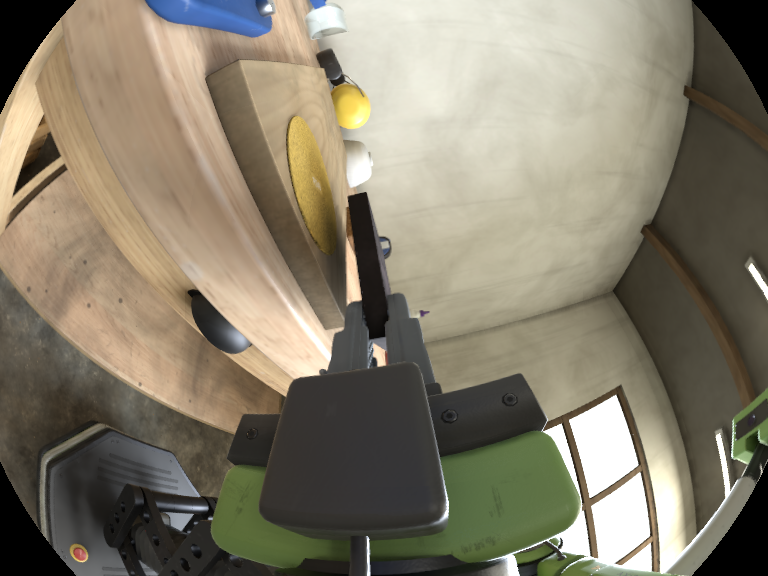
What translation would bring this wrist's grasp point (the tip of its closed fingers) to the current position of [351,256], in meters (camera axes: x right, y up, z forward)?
(-0.047, 0.065, 0.226)

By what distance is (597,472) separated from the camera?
76.2 cm

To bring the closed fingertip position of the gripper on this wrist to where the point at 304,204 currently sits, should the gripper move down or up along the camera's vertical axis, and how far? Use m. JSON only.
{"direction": "up", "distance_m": 0.061}

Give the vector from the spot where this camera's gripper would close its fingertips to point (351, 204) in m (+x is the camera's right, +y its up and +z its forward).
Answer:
(-0.019, 0.074, 0.008)

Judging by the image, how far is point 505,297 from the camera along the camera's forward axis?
1244mm

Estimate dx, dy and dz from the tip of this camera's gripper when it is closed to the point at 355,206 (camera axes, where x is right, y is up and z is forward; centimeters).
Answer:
(-1.6, 7.2, 0.7)

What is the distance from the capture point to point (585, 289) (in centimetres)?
132.0

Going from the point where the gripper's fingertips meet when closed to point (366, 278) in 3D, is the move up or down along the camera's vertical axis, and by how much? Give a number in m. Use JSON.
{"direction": "up", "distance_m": 0.023}

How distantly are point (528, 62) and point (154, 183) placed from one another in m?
0.859

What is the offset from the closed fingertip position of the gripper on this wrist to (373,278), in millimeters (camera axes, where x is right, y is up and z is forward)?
(-3, 23, -10)

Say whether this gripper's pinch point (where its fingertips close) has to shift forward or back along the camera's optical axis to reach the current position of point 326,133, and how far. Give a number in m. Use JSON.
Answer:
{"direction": "forward", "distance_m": 0.080}

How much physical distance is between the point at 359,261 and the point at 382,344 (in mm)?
58

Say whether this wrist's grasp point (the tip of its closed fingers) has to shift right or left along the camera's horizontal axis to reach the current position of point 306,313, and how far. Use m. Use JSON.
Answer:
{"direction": "left", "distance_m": 0.046}

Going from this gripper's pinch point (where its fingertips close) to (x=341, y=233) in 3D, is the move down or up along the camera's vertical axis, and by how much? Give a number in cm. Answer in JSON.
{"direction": "up", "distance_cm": 6.8}

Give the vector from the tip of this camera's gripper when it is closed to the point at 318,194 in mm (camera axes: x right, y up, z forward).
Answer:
(-41, 80, 1)

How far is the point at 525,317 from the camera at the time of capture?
4.737 ft

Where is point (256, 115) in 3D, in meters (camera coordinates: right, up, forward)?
(-0.052, 0.070, 0.078)

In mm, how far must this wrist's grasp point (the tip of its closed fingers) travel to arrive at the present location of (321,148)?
158

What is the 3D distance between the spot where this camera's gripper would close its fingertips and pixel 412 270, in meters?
0.870

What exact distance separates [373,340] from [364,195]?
97mm
